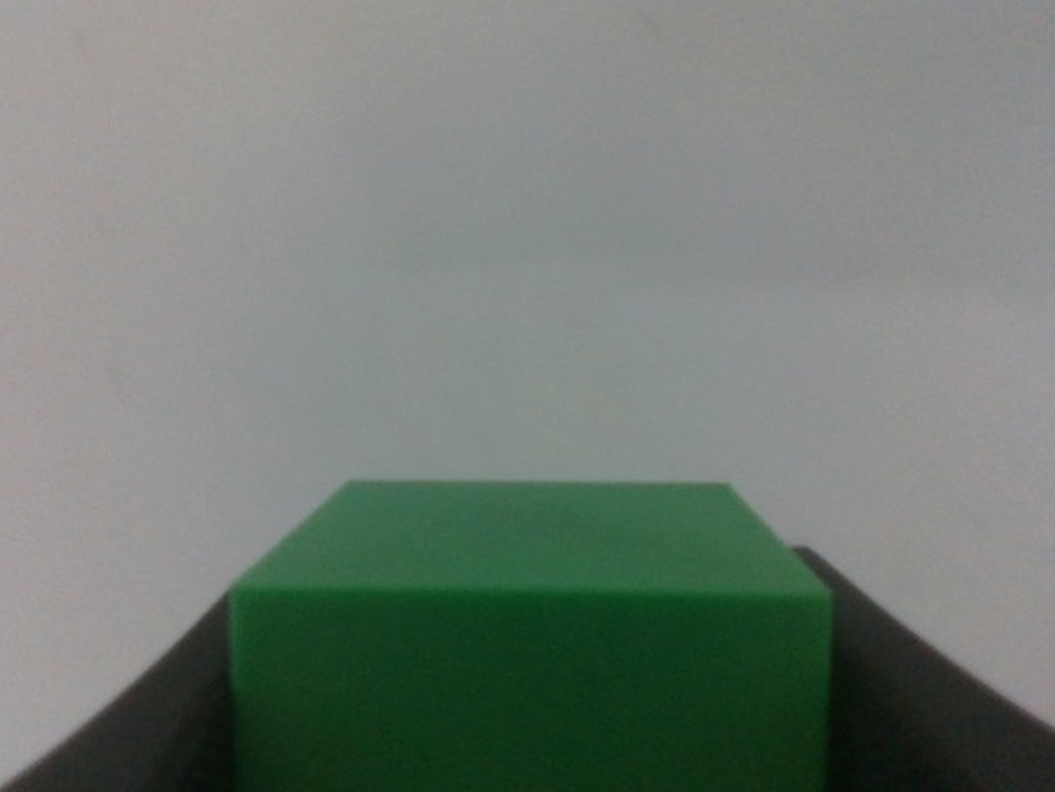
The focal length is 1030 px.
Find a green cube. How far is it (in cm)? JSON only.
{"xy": [511, 635], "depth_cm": 9.3}
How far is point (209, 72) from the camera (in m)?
0.210
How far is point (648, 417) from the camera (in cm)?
22.0
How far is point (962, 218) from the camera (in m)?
0.219
